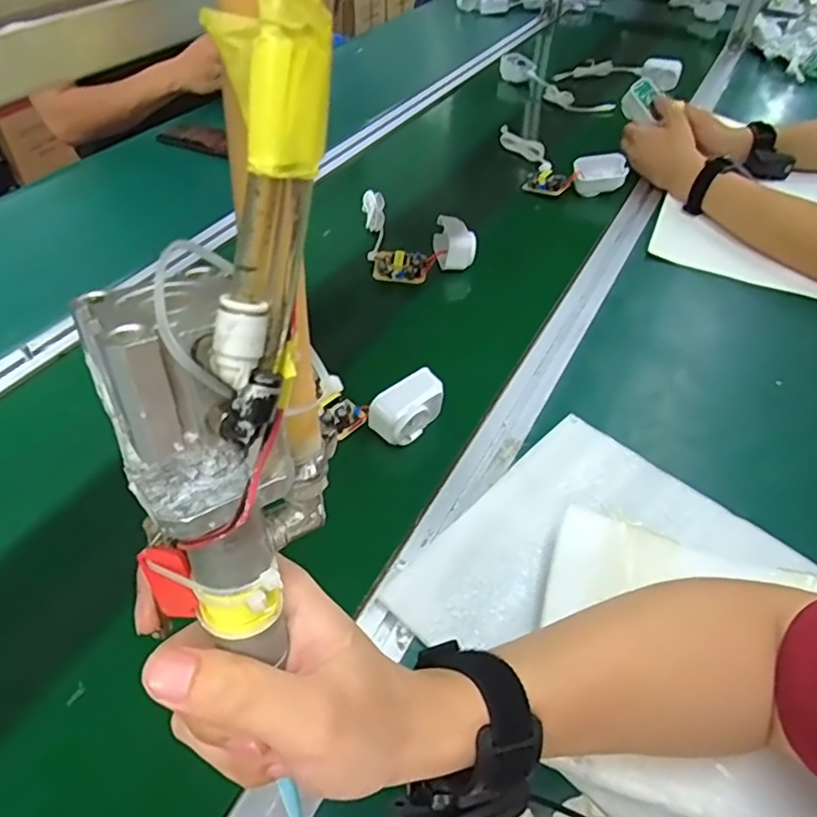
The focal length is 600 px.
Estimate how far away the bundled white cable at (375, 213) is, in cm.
80.6
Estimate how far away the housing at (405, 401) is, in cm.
52.9
